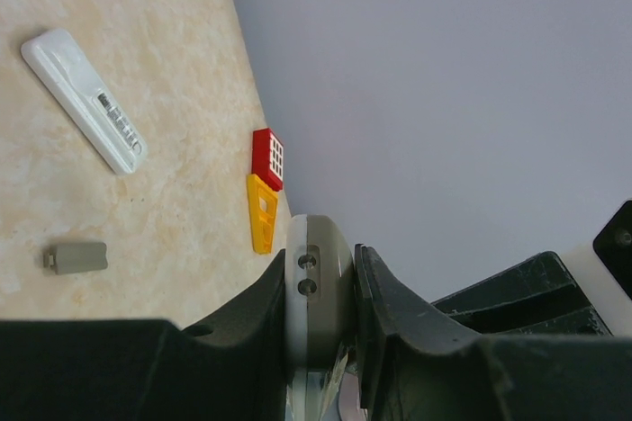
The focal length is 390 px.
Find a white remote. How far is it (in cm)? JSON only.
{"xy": [54, 56], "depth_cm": 31.0}
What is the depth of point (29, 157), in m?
0.30
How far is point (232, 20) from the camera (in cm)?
69.7
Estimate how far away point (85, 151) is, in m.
0.35
